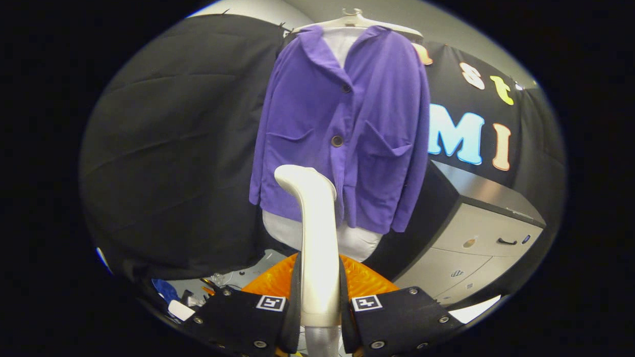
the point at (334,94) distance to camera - 28 cm.
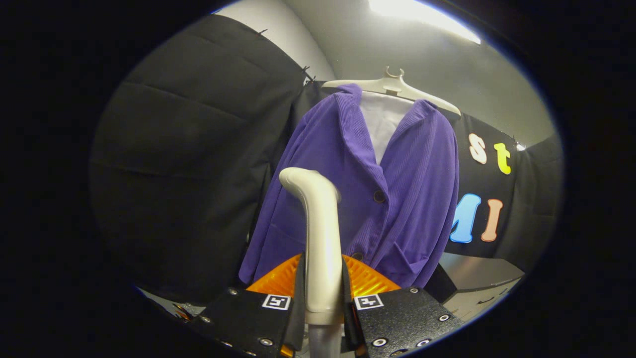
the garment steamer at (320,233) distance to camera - 13 cm.
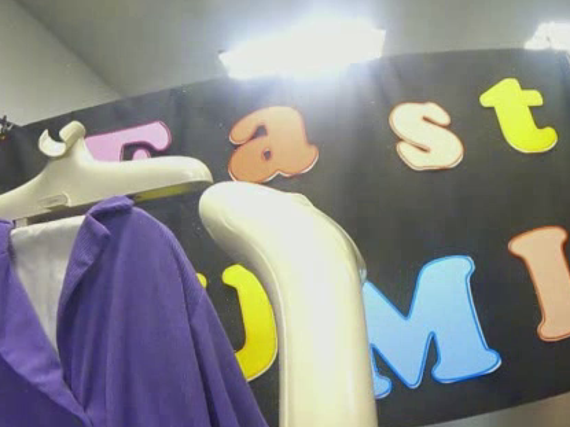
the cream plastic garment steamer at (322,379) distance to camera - 12 cm.
